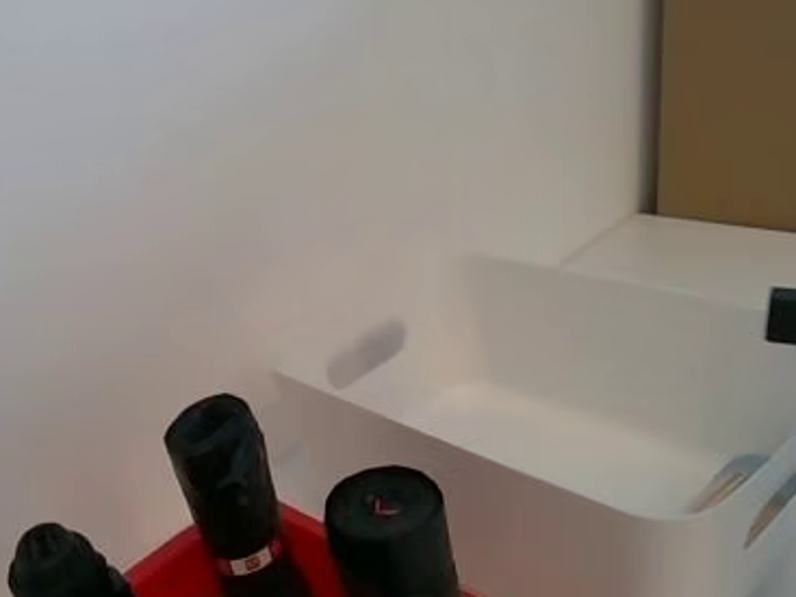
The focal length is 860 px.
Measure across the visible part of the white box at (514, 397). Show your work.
Real size: about 30.1 cm
Endpoints: (351, 313), (784, 537)
Apparent size = sqrt((784 - 351)^2 + (537 - 313)^2) = 488 px
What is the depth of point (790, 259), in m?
0.780
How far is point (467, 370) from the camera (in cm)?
66.7
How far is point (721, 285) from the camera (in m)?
0.760
